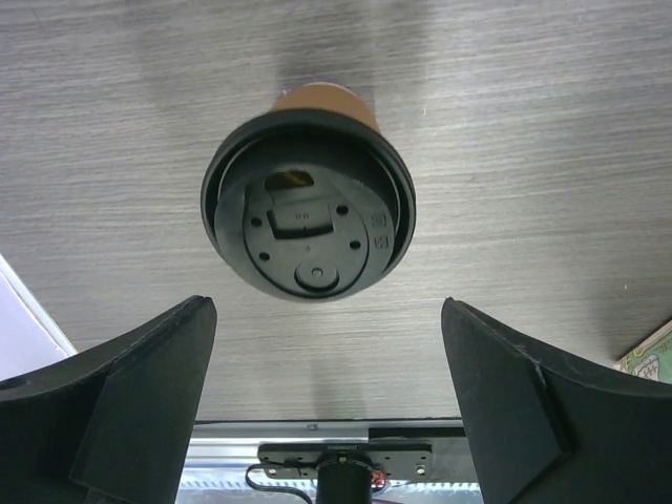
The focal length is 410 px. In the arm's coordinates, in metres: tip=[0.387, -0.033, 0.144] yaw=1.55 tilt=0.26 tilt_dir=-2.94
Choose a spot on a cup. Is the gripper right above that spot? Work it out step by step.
Cup: pixel (307, 205)
Going straight down, the gripper lands at: (331, 260)
Gap right in the picture ≈ -0.010 m
Gap up in the picture ≈ 0.027 m
Picture right, in the arm's axes = (cos(yaw), sin(yaw)) = (cos(1.55), sin(1.55)) = (0.021, 1.000)
Picture up, in the arm's axes = (-sin(yaw), cos(yaw)) = (-1.000, 0.021)
Move = gap right * picture right + gap up * picture up = -0.010 * (0.021, 1.000) + 0.027 * (-1.000, 0.021) = (-0.027, -0.009) m
Goal = tip + move = (0.387, -0.033) + (-0.027, -0.009) = (0.360, -0.042) m
Distance to move = sqrt((-0.027)^2 + (-0.009)^2) = 0.028 m
Lined up (within 0.02 m)? 0.028 >= 0.02, so no
